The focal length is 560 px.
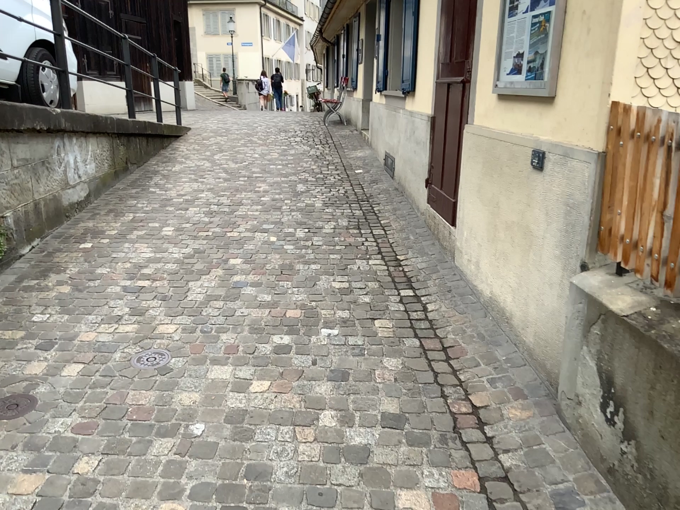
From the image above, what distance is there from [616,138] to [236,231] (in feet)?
10.6

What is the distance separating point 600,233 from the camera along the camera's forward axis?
208 cm

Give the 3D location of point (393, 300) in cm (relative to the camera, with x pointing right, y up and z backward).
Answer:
(35, -27, -339)

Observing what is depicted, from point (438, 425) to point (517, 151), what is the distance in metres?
1.38

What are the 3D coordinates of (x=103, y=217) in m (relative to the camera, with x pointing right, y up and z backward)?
(-2.01, 0.33, -4.91)

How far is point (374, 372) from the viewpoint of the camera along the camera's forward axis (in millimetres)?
2645

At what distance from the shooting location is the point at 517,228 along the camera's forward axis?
2.79m

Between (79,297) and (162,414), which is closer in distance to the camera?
(162,414)

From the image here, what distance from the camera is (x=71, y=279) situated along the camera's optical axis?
360 centimetres

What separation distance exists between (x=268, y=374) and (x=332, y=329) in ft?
1.78

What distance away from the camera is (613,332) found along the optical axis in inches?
74.2

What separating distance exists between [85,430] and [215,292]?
4.48ft

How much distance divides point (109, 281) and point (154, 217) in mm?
1464

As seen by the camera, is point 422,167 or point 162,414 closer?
point 162,414

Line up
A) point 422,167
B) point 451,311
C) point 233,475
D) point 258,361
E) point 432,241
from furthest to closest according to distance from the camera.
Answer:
point 422,167
point 432,241
point 451,311
point 258,361
point 233,475

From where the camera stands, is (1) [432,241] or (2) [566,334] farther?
(1) [432,241]

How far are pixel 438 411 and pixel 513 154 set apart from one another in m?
1.35

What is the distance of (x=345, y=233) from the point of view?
4.57 m

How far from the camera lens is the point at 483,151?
10.8ft

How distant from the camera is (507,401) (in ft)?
7.95

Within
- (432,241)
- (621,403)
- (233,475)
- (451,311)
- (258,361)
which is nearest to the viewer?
(621,403)

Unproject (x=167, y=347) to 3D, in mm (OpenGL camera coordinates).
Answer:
(-833, -463, -2818)

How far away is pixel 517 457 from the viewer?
6.88 ft
